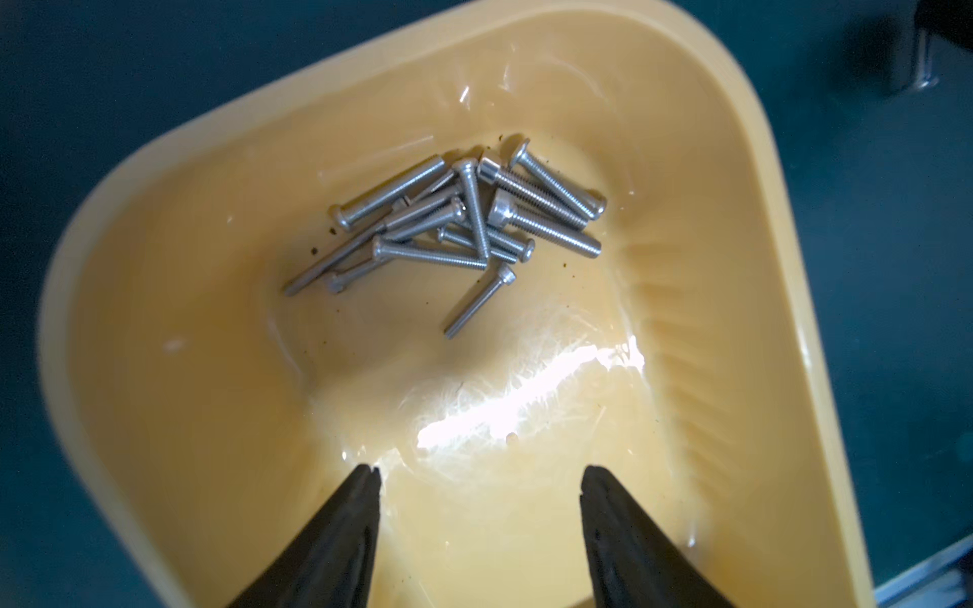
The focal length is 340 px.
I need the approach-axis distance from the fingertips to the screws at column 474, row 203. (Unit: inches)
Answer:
About 2.4 inches.
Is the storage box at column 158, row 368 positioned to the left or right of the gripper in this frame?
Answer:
Left.
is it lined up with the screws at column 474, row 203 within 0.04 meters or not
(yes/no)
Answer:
No.
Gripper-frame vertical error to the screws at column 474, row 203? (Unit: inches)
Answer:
2.4 inches up.
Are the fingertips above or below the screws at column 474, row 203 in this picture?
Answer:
Below.
